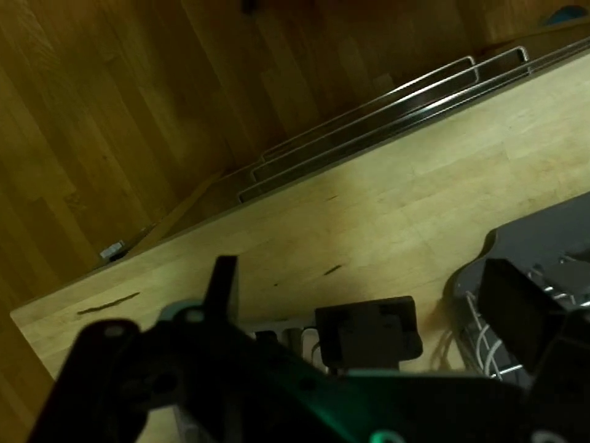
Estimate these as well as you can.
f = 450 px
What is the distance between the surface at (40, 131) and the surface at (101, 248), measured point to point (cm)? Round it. ~41 centimetres
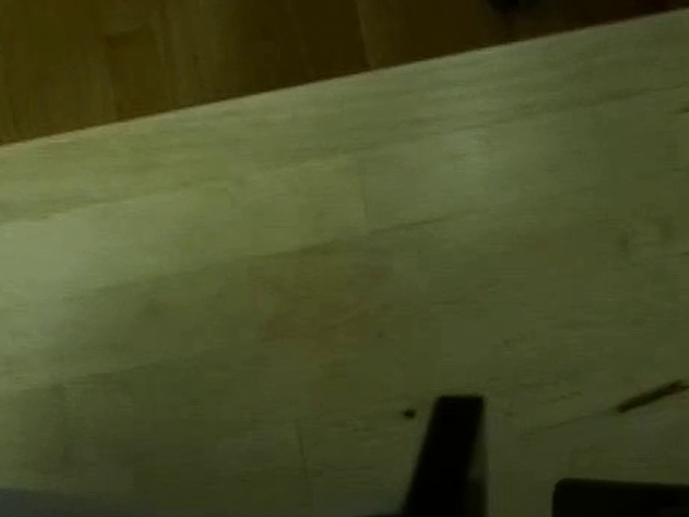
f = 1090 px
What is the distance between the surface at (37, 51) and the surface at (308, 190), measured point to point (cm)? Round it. ~109 centimetres
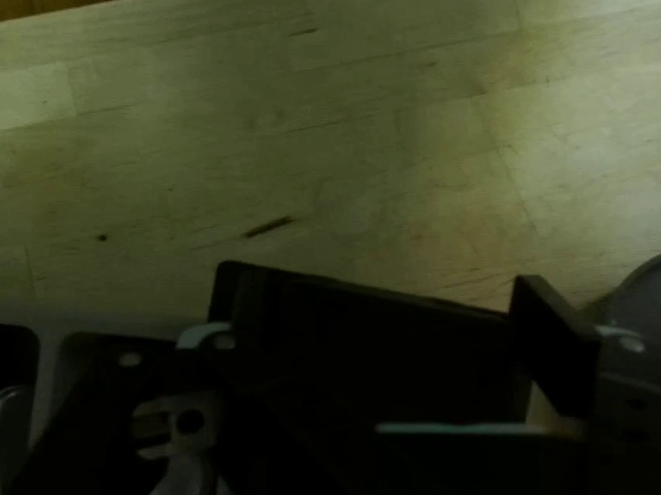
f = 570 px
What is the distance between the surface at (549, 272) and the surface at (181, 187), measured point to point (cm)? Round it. ~15 centimetres
